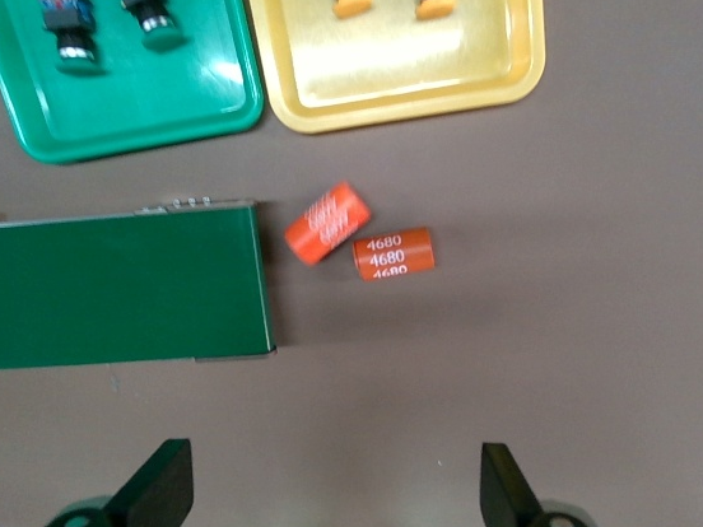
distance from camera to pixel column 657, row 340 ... 549 mm.
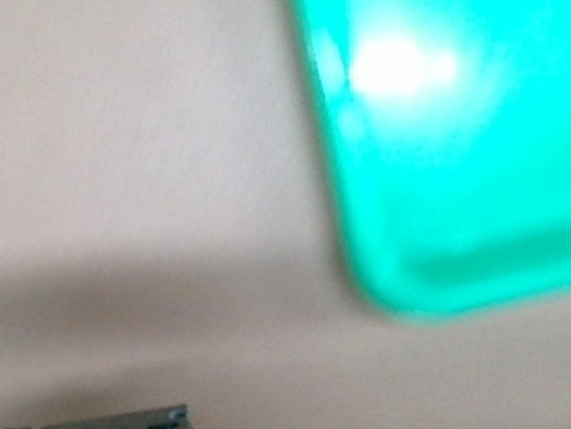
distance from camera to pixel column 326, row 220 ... 290 mm.
